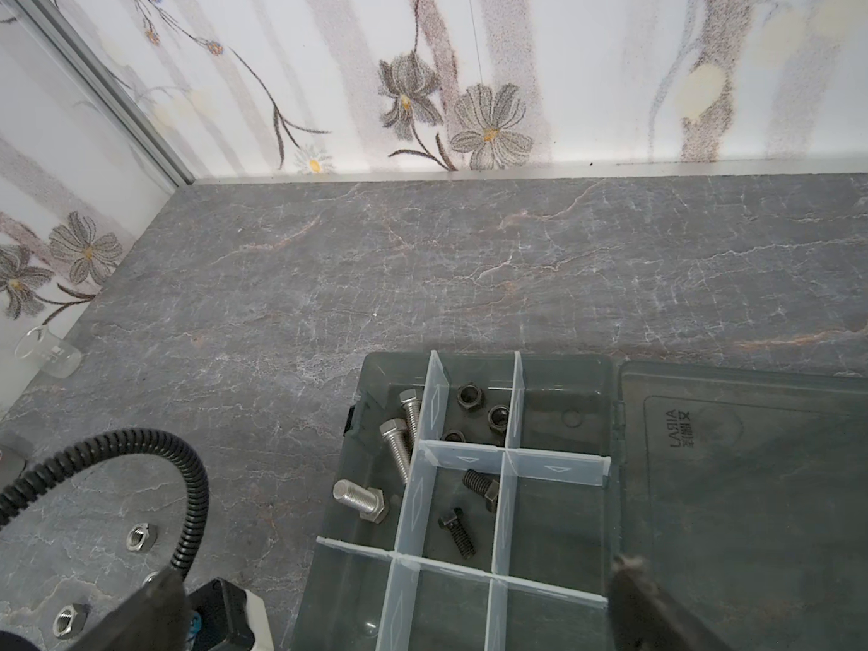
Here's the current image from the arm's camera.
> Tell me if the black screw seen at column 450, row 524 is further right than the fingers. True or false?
True.
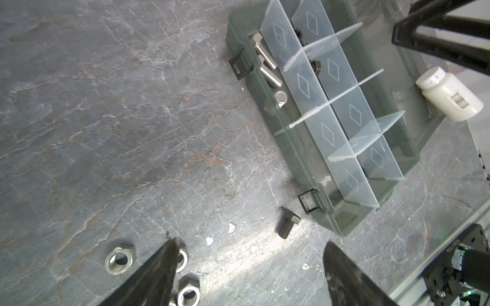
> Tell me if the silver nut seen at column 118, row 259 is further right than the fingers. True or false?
False.
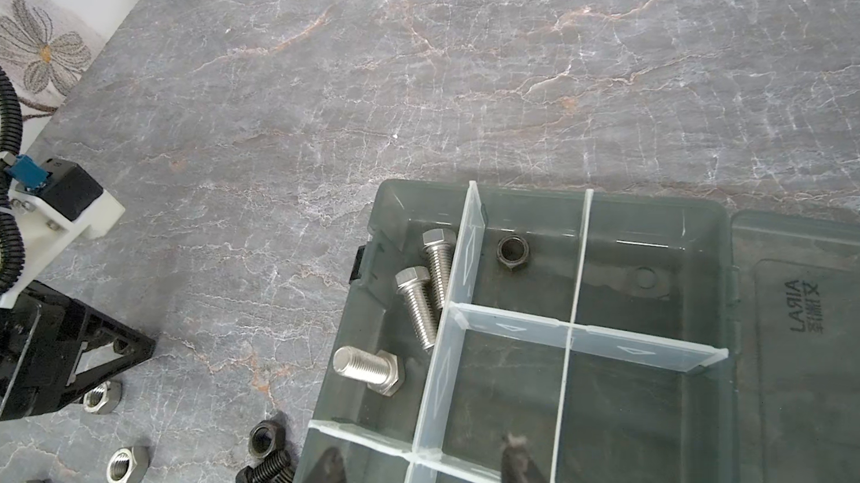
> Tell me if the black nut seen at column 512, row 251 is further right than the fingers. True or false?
True.
